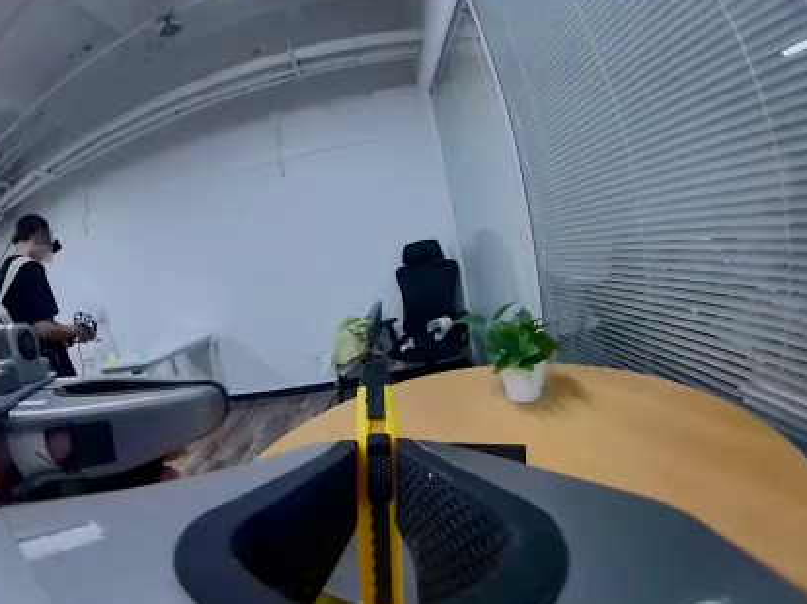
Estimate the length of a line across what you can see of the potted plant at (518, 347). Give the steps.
True size ~ 19.0 cm
Edges: (495, 313), (543, 385)
Apparent size = sqrt((543 - 495)**2 + (385 - 313)**2) = 87 px
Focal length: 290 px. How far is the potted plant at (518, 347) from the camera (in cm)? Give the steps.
Distance from the camera = focal length * true size / apparent size = 290 * 19.0 / 87 = 63.3 cm
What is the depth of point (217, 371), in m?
2.543
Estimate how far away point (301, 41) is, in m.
2.061
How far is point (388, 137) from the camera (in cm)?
232.3
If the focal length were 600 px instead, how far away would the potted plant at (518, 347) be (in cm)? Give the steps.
Distance from the camera = focal length * true size / apparent size = 600 * 19.0 / 87 = 131.0 cm
